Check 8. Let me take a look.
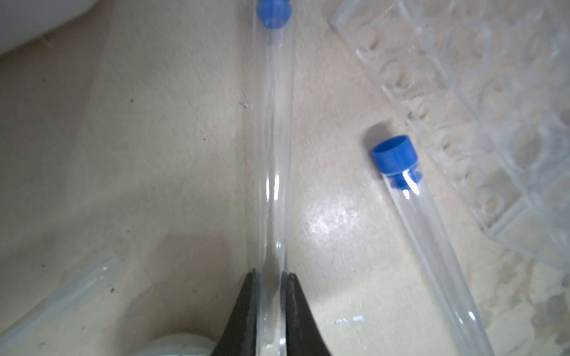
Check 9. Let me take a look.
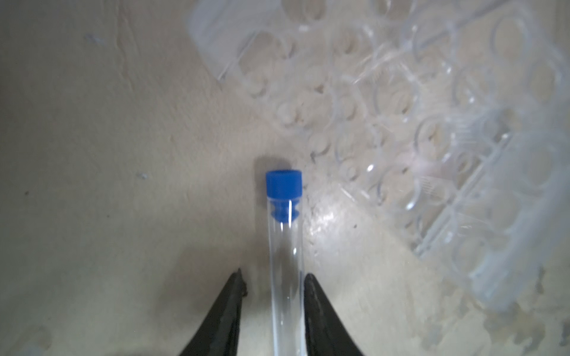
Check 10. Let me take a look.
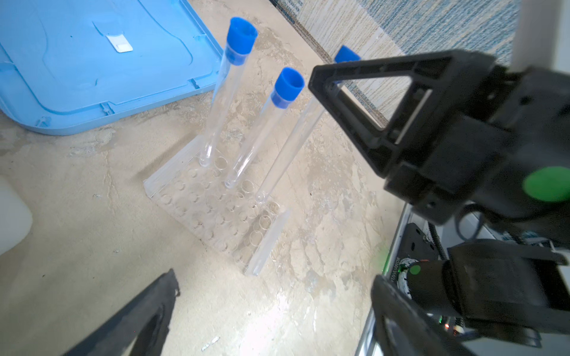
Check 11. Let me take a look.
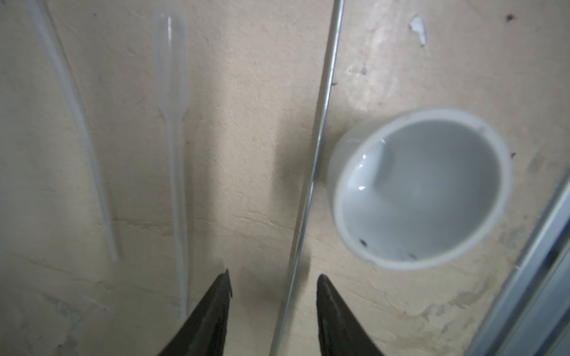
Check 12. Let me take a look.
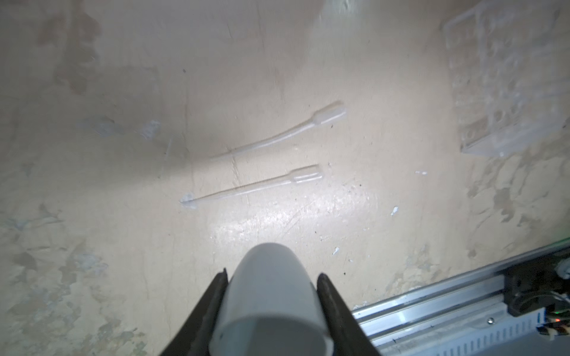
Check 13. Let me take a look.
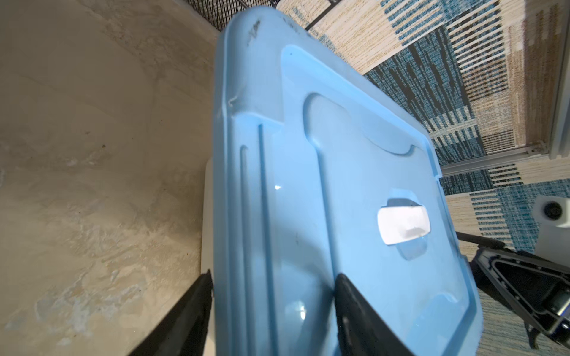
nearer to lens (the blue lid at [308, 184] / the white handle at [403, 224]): the blue lid
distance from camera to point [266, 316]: 73 mm
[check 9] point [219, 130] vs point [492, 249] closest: point [219, 130]
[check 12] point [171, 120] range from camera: 180 mm
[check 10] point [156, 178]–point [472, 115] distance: 254 mm
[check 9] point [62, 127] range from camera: 80 mm
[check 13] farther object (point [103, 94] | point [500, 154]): point [500, 154]
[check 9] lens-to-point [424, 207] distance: 101 mm
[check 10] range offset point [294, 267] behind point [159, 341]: 164 mm
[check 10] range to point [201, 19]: 343 mm
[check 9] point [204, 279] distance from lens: 94 mm
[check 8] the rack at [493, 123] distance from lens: 97 mm
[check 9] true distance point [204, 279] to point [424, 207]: 114 mm
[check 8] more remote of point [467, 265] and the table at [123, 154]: point [467, 265]
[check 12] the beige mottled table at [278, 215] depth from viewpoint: 211 mm
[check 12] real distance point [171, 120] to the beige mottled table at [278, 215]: 134 mm
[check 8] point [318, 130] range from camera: 91 mm
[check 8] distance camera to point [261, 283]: 99 mm
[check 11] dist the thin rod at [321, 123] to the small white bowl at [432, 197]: 46 mm
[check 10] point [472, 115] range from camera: 89 mm
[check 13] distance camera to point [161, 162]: 223 mm
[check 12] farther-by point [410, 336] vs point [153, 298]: 62 mm
